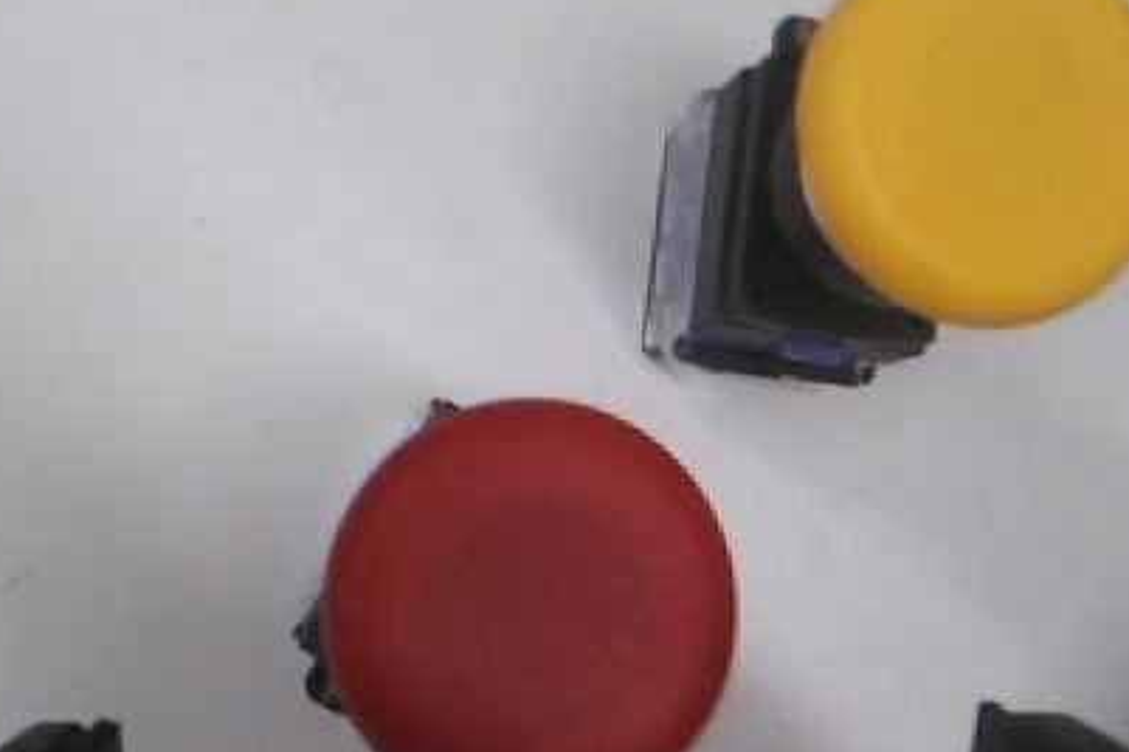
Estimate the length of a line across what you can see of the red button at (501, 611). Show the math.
True span ≈ 3.8 cm
Endpoints: (325, 611), (733, 611)
Apparent span = 733 − 325 = 408 px
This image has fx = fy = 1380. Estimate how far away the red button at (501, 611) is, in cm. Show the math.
Depth = focal length × true span / apparent span = 1380 × 3.8 / 408 = 12.9 cm
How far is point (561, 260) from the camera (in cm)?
20.2
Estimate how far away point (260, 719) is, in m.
0.19
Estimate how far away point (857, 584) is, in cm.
21.0
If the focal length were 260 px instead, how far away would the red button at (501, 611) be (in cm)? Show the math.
Depth = focal length × true span / apparent span = 260 × 3.8 / 408 = 2.4 cm
